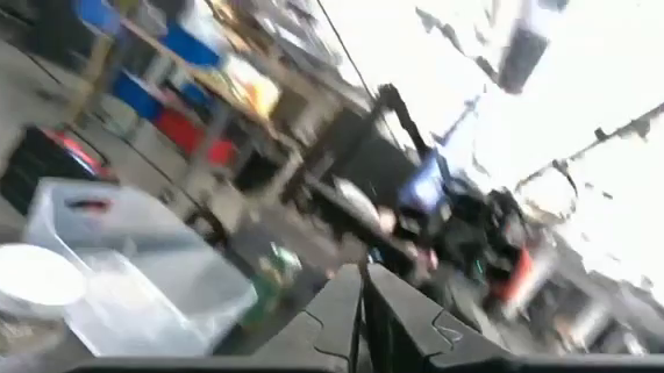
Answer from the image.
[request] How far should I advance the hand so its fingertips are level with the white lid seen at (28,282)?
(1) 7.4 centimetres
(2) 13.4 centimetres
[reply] 1
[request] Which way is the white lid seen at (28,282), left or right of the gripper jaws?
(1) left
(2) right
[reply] 1
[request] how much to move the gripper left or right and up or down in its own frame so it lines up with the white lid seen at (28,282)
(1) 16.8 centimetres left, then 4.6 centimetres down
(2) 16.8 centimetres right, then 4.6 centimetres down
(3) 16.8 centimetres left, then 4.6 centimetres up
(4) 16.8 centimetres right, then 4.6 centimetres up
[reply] 1
